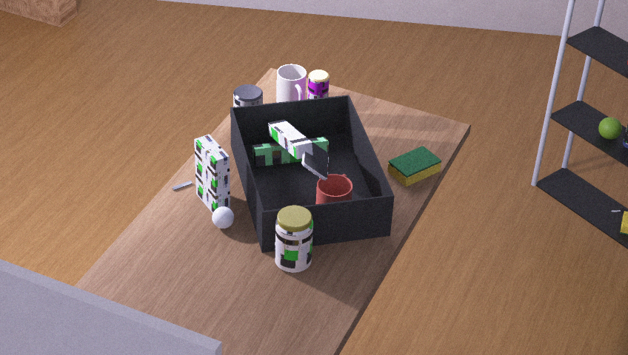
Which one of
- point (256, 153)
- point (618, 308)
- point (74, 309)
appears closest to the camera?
point (74, 309)

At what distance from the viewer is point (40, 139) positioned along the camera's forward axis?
4299 millimetres

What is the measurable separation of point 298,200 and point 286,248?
0.843 feet

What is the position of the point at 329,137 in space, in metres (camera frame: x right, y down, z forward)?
(0.041, -0.101, 2.844)

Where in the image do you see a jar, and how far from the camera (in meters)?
(293,239), 2.390 meters

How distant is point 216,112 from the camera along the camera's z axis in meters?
4.477

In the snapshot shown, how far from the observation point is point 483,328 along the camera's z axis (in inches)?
142.17

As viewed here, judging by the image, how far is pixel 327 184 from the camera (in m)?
2.594

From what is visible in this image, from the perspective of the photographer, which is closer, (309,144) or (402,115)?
(309,144)

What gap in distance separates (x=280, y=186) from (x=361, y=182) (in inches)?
7.75

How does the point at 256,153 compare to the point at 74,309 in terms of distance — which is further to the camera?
the point at 256,153

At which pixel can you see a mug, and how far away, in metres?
(291,83), 2.888 metres

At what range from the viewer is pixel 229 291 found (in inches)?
94.87

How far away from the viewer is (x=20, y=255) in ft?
12.449

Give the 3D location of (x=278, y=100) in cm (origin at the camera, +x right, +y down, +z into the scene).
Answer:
(-9.5, -20.4, 294.6)

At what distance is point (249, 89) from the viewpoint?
2810 millimetres

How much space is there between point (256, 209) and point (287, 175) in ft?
0.768

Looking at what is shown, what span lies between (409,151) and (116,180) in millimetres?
1673

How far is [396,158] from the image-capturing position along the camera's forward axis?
2735 millimetres
